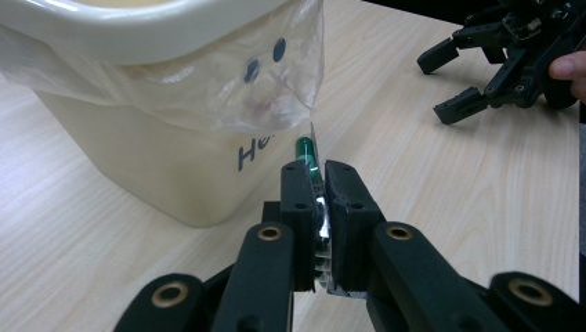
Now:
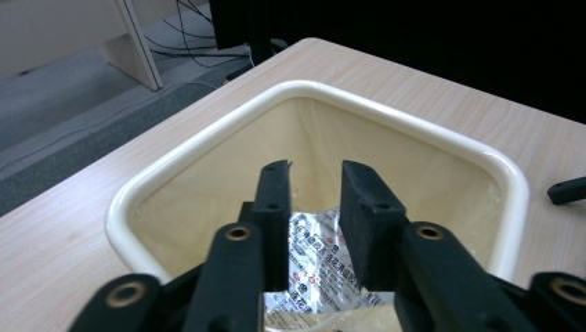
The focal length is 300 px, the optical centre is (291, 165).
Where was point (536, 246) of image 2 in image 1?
[405, 101]
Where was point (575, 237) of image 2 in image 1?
[437, 93]
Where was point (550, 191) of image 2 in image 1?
[419, 60]
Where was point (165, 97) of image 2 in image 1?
hidden
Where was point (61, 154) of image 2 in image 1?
out of view
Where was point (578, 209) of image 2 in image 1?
[442, 76]
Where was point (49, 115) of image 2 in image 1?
out of view
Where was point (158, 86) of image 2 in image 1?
hidden
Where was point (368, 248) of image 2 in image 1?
on the gripper
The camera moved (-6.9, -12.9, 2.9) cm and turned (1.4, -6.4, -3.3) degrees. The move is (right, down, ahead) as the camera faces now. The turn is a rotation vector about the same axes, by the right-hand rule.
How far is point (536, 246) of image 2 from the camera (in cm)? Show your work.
Same point in image 1: (405, 101)
Lens distortion: small
Corrected for the turn = (405, 101) rotated by (-1.4, 6.4, 3.3) degrees = (448, 113)
Shift in y = 113 - 246 = -133 px
Pixels from centre = 113 - 165 = -52 px
Depth = (focal length * move down - pixels from centre * move ahead) / shift = (300 * (-12.9) - (-52) * 2.9) / (-133) = (-3870 - (-150.8)) / (-133) = -3719.2 / (-133) = 28.0 cm
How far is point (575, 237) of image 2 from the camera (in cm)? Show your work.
Same point in image 1: (437, 93)
Lens distortion: small
Corrected for the turn = (437, 93) rotated by (-1.4, 6.4, 3.3) degrees = (484, 106)
Shift in y = 106 - 237 = -131 px
Pixels from centre = 106 - 165 = -59 px
Depth = (focal length * move down - pixels from centre * move ahead) / shift = (300 * (-12.9) - (-59) * 2.9) / (-131) = (-3870 - (-171.1)) / (-131) = -3698.9 / (-131) = 28.2 cm
